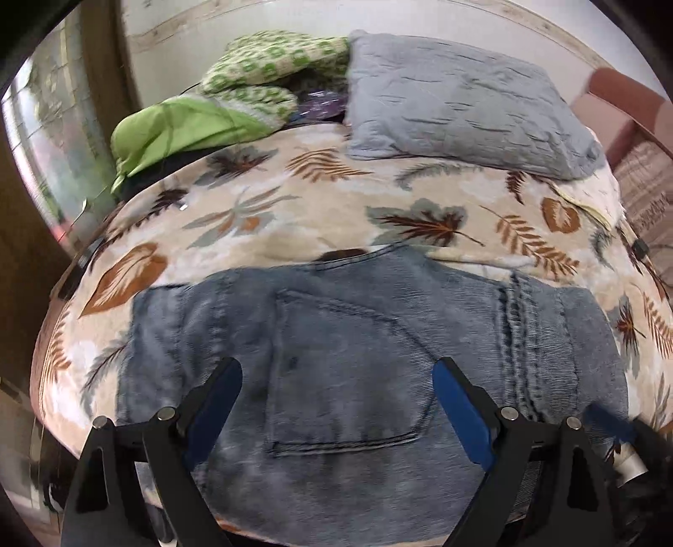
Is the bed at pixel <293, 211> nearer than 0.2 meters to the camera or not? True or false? false
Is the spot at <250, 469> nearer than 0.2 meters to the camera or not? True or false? true
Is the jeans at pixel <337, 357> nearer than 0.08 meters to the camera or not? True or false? false
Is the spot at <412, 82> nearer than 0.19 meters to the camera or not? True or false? false
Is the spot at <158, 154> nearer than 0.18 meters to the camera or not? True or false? false
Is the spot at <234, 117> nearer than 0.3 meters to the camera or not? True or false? false
